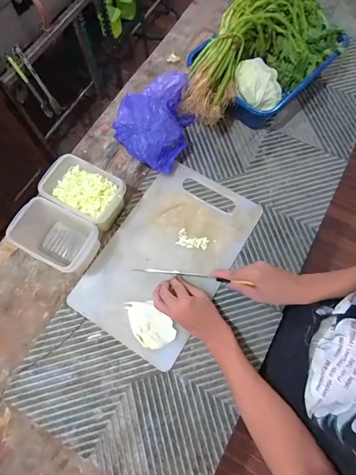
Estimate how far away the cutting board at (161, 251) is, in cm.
62.8
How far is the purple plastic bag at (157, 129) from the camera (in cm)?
65.0
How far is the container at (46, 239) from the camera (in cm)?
60.7
